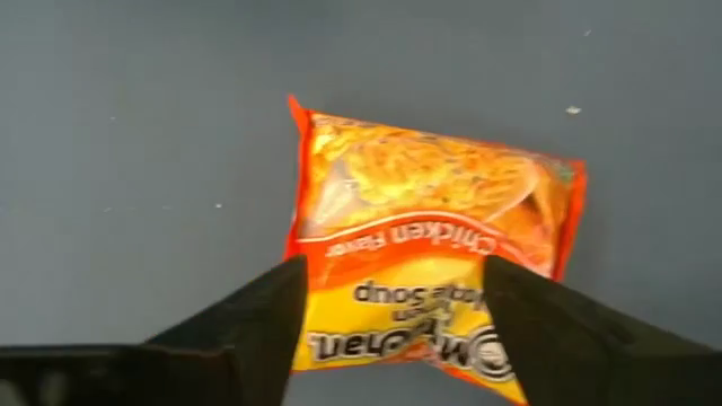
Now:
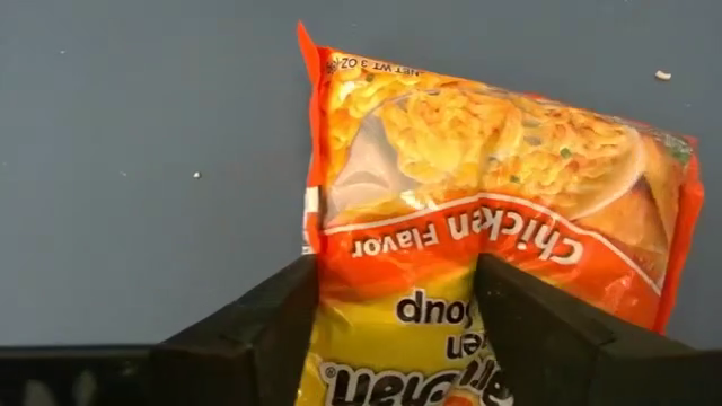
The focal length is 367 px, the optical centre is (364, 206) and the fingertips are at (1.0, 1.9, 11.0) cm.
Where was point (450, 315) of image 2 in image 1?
[396, 296]
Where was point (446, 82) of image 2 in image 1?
[392, 133]
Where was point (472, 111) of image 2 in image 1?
[408, 154]
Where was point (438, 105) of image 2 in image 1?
[385, 151]
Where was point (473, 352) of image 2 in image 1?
[416, 316]
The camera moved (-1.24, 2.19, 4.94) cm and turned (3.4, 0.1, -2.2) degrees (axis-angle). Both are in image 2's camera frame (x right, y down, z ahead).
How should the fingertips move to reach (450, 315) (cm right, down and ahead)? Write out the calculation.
In image 1: (396, 296)
Lens distortion: small
With the camera's turn undone = (396, 296) rotated by (-3.4, -0.1, 2.2) degrees = (392, 321)
Parallax in x = 392 - 450 = -58 px
Pixels from centre = 392 - 364 = 28 px
Depth = (focal length · move right - pixels from centre · move ahead) / parallax = (367 · (-1.24) - 28 · 4.94) / (-58) = (-455.08 - 138.32) / (-58) = -593.4 / (-58) = 10.2 cm
Right of the camera = (x - centre x) · depth / focal length = (450 - 364) · 10.2 / 367 = 2.4 cm
Down from the camera = (y - centre y) · depth / focal length = (315 - 206) · 10.2 / 367 = 3.0 cm
Offset = (right, down, depth) - fingertips = (2.4, 3.0, 10.2) - (1.0, 1.9, 11.0) = (1.4, 1.1, -0.8) cm
If I closed now, would that point be between the fingertips? yes
